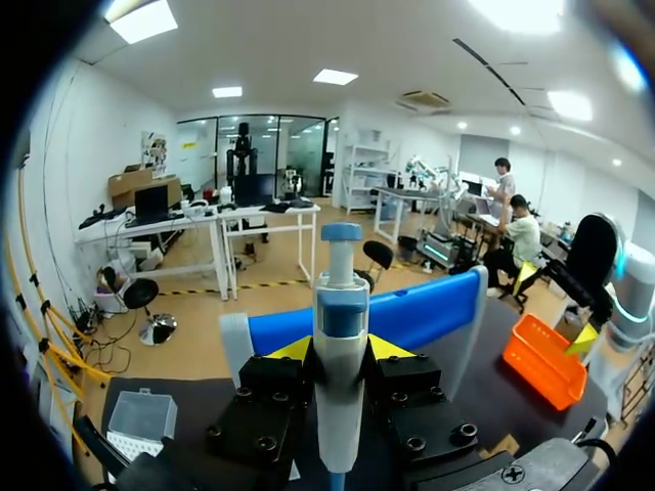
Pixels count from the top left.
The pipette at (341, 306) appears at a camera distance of 0.3 feet.
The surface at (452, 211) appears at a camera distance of 8.5 feet.
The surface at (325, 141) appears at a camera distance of 17.5 feet.
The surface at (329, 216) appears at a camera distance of 13.8 feet.
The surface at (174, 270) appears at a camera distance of 5.4 feet.
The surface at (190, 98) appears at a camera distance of 9.3 feet.
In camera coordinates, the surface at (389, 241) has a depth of 10.6 feet.
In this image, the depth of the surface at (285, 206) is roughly 5.3 feet.
